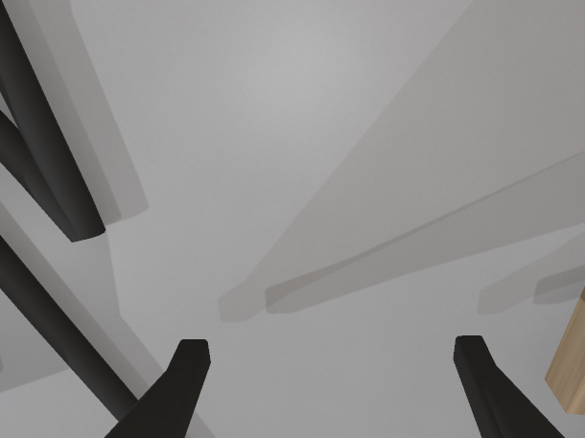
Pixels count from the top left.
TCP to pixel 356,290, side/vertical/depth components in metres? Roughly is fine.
Right by 0.01 m; up by 0.01 m; forward by 0.01 m.
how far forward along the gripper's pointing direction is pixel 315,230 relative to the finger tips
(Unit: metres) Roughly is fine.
0.01 m.
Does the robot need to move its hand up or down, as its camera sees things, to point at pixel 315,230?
Up.
